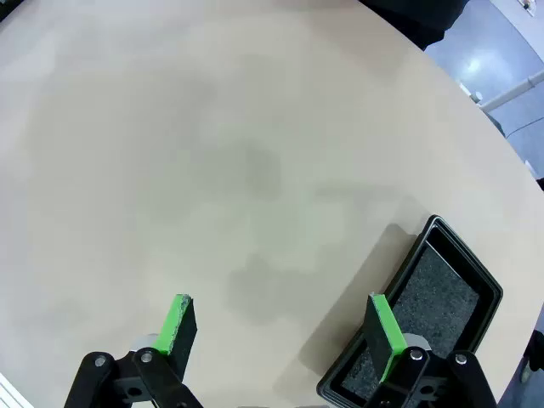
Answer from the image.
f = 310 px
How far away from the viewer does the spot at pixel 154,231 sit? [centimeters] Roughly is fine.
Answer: 24
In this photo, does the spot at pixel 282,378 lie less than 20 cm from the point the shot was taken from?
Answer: no
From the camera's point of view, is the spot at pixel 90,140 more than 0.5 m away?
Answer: no
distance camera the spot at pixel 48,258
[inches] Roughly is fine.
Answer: 9
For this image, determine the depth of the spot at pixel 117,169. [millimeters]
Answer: 241
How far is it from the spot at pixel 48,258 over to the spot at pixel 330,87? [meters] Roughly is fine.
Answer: 0.31
